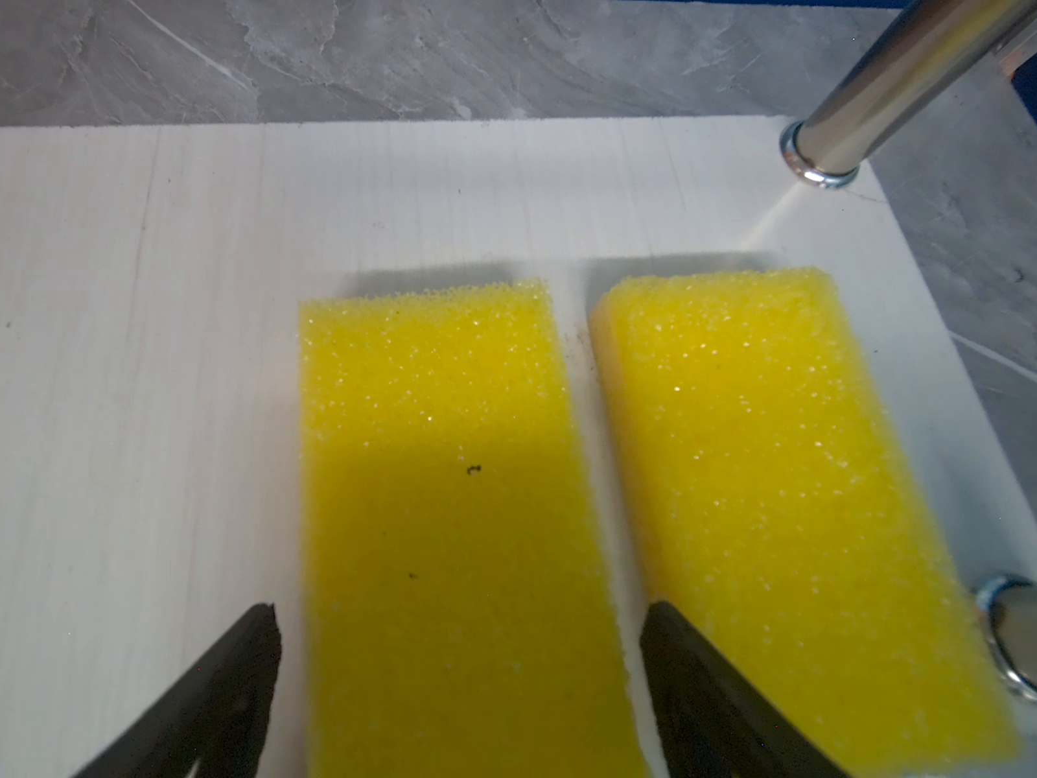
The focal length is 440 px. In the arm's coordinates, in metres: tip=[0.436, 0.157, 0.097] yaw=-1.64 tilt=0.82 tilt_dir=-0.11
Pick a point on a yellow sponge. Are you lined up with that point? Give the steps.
Yellow sponge: pixel (439, 472)
Spot straight below the gripper: (463, 626)
Offset right in the picture ≈ -0.006 m
Offset up in the picture ≈ 0.030 m
Picture right, in the arm's axes = (cos(yaw), sin(yaw)) = (cos(-1.64), sin(-1.64)) = (-0.069, -0.998)
Picture up, in the arm's axes = (-sin(yaw), cos(yaw)) = (0.998, -0.069)
Move = offset right * picture right + offset up * picture up = -0.006 * (-0.069, -0.998) + 0.030 * (0.998, -0.069) = (0.030, 0.004) m
Goal = tip + move = (0.436, 0.157) + (0.030, 0.004) = (0.466, 0.161) m
Distance to move = sqrt(0.030^2 + 0.004^2) = 0.030 m
Lined up (within 0.02 m)? 0.030 >= 0.02, so no
